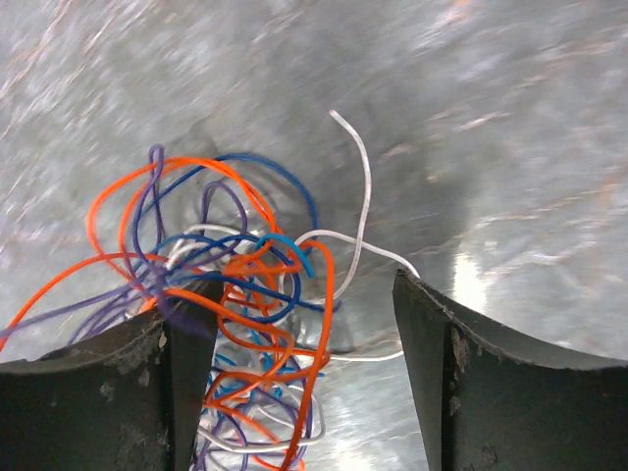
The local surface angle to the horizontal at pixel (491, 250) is 0 degrees.
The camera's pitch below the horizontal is 75 degrees.
